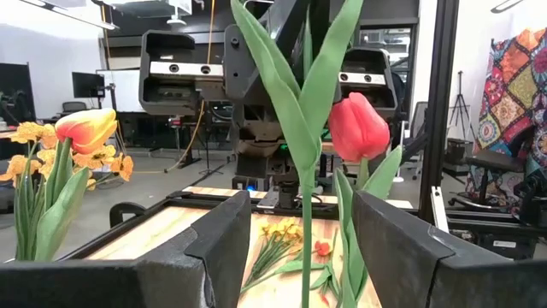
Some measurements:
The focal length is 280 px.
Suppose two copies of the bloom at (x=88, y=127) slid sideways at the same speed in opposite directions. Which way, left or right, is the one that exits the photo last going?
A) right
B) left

A

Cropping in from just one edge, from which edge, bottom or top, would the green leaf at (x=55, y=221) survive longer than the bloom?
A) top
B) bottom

A

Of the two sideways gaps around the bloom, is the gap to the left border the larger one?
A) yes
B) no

B

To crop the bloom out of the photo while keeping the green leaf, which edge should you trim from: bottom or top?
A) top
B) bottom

A

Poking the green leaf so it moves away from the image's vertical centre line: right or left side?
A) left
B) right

B

